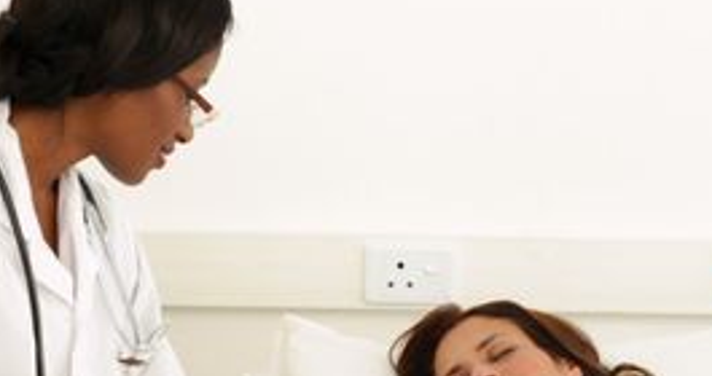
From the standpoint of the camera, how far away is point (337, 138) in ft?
8.83

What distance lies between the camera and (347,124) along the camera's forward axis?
8.83 feet

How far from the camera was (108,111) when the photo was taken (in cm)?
170

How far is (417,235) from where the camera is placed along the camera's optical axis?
2.71m

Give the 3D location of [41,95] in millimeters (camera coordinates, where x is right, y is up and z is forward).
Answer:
(-289, 85, 1677)

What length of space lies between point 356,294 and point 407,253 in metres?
0.10

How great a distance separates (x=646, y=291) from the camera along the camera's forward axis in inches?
106

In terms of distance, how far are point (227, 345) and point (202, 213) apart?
0.66 ft

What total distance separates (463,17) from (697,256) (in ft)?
1.60

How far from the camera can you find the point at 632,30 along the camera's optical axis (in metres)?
2.70

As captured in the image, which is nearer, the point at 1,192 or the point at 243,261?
the point at 1,192

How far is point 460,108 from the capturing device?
8.84ft

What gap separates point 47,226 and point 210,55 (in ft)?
0.82

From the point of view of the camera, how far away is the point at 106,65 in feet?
5.39

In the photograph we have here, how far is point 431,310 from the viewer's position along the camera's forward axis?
2.67 m

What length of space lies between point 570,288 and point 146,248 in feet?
2.05

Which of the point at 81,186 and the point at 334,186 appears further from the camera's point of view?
the point at 334,186

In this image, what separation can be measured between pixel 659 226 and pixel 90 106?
4.09 ft

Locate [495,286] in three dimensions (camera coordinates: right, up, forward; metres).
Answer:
(0.21, -0.14, 2.69)

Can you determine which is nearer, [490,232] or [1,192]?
[1,192]

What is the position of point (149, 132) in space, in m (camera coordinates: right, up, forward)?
(-0.19, 0.05, 1.70)
